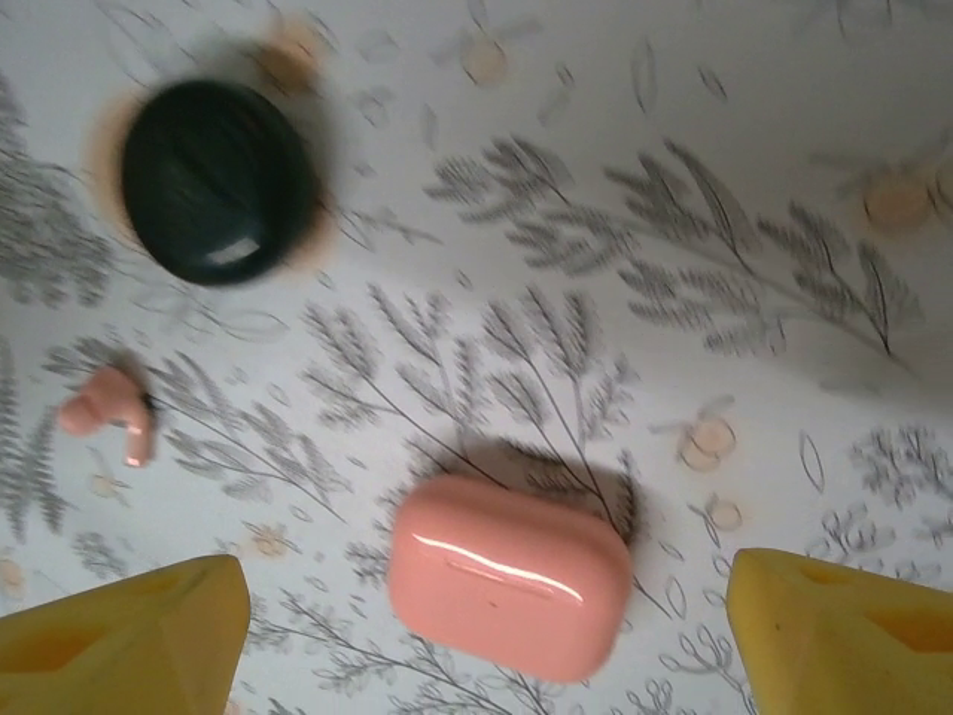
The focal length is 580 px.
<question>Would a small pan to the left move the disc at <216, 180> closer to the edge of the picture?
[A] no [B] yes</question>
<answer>[A]</answer>
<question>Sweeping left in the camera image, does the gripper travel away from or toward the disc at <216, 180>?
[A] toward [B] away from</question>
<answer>[A]</answer>
